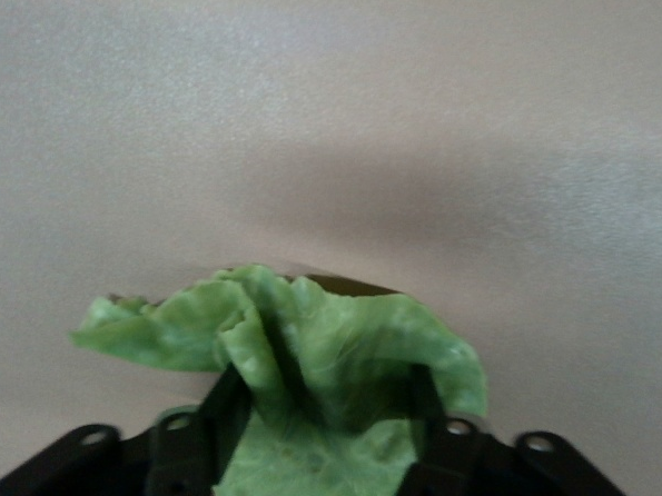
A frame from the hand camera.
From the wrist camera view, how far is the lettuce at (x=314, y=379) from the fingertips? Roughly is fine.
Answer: 4 centimetres from the fingertips.
